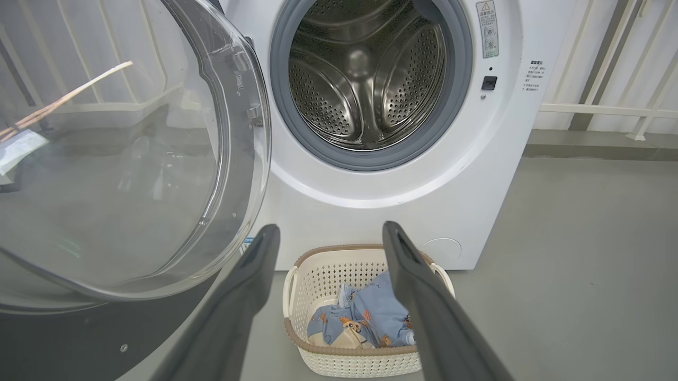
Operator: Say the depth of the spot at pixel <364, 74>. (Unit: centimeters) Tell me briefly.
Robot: About 69.6 cm from the camera.
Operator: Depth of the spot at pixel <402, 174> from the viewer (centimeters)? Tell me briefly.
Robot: 51.9 cm or so.
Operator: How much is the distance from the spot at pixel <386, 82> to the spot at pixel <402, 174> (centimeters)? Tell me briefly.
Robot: Somewhere around 32.0 cm.
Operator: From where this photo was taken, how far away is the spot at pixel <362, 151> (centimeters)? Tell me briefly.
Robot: Roughly 50.7 cm from the viewpoint.
